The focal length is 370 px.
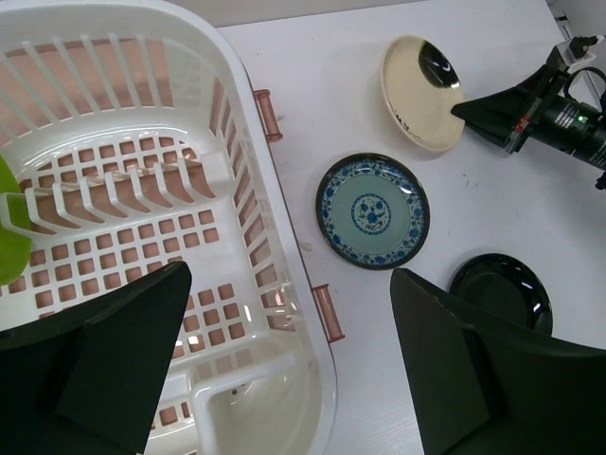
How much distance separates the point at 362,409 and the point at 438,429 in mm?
361

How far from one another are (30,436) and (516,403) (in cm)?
8.8

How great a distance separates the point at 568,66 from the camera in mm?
444

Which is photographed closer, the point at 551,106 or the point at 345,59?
the point at 551,106

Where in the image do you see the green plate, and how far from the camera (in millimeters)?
(11, 236), 350 millimeters

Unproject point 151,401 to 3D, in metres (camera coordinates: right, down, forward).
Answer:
(-0.048, 0.054, 0.117)

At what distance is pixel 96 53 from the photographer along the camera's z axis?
0.33m

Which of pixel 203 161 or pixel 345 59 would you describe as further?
pixel 345 59

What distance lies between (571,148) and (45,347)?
0.55 metres

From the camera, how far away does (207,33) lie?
0.987 feet

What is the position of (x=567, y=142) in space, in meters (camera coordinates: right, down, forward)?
(0.321, -0.107, 0.445)

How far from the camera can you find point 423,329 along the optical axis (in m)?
0.11

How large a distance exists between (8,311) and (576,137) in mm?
648

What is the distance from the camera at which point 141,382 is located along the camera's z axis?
0.11 metres

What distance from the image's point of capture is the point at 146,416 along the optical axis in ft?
0.37

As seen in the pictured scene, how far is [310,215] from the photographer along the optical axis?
0.46 metres

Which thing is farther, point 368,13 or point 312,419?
point 368,13

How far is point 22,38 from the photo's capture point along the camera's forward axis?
0.29 m
